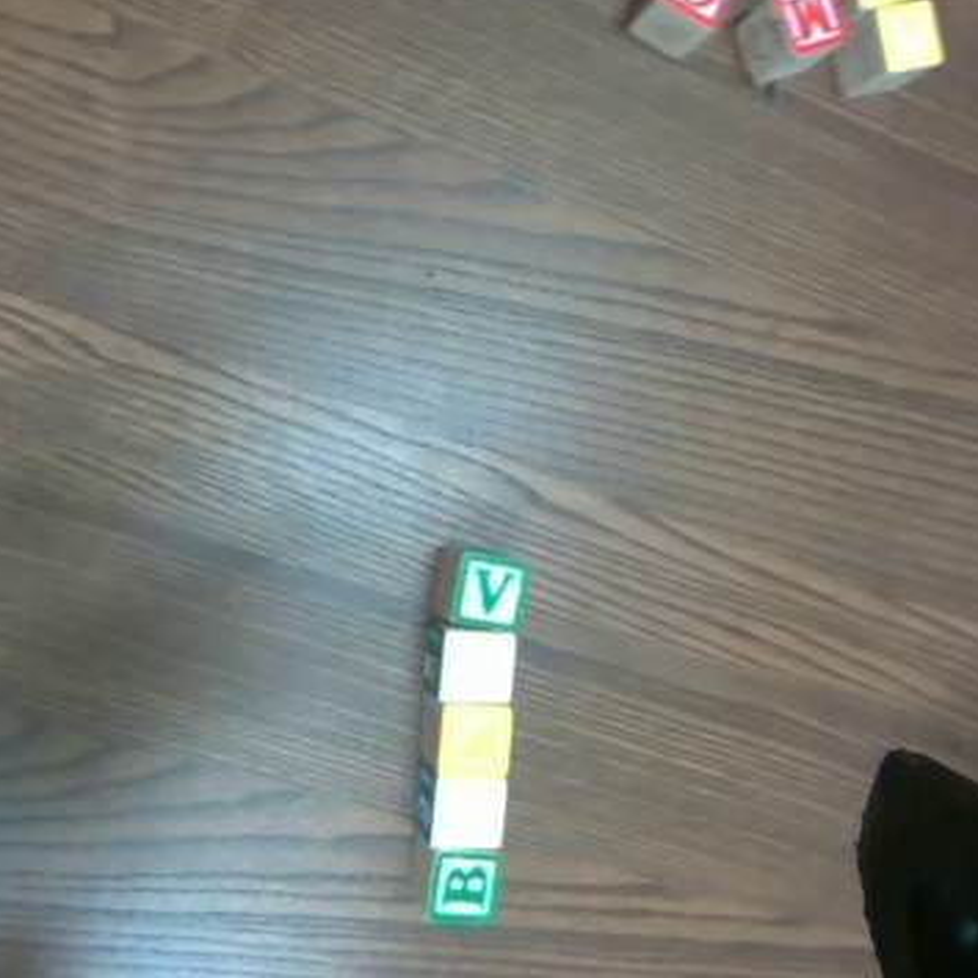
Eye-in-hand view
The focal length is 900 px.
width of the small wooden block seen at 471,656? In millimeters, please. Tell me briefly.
Around 36 millimeters, I'd say.
